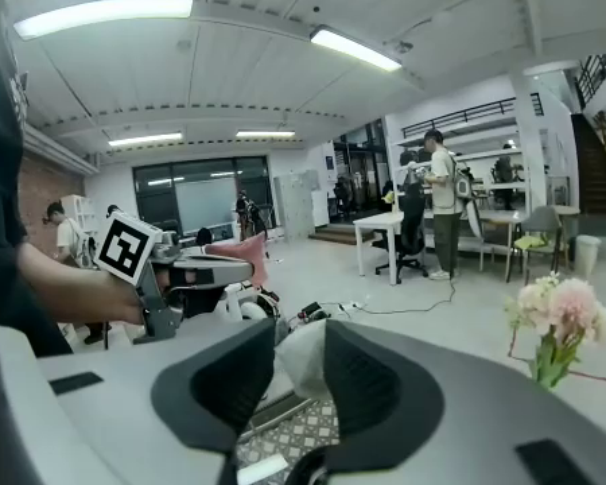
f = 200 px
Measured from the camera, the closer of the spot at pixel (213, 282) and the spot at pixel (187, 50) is the spot at pixel (213, 282).
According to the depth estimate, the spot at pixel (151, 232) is 0.6 feet from the camera.
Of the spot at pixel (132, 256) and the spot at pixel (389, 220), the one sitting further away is the spot at pixel (389, 220).
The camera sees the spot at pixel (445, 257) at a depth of 6.9 feet.
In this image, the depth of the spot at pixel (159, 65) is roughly 4.7 feet.
